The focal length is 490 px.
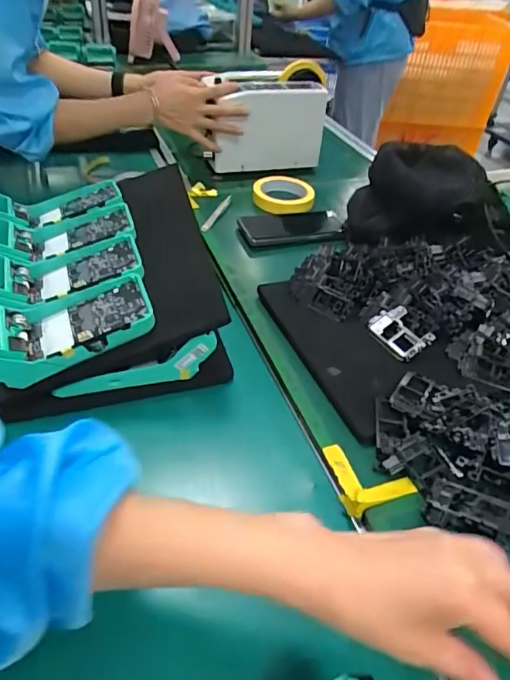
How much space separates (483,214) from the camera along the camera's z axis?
68.7 centimetres

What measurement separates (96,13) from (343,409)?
151.3cm

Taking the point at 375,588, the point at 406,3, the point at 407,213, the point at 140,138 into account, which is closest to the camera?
the point at 375,588

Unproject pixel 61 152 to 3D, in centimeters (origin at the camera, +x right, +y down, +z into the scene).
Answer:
(-38.1, -36.9, 96.6)

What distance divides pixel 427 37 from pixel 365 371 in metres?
2.366

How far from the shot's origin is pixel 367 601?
0.859 ft

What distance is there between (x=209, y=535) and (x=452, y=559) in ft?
0.444

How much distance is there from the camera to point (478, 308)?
578 millimetres

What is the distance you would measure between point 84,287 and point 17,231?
0.145m

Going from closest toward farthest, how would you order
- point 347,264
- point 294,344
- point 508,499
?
1. point 508,499
2. point 294,344
3. point 347,264

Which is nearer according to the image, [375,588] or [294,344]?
[375,588]

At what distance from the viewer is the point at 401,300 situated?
0.586 m

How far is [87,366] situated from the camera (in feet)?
1.562

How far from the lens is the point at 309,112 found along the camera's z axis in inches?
37.13

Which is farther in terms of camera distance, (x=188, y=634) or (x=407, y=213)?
(x=407, y=213)

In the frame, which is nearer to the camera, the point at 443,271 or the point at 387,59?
the point at 443,271

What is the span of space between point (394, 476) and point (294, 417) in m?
0.114

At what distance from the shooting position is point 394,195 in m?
0.758

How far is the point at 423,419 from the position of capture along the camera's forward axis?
0.471m

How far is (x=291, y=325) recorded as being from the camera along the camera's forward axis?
57.6 cm

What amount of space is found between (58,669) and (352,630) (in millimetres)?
223

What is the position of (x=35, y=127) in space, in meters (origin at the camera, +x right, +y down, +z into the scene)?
(-0.311, -0.302, 0.697)

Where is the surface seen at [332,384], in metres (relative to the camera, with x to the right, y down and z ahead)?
(0.081, 0.046, 0.510)
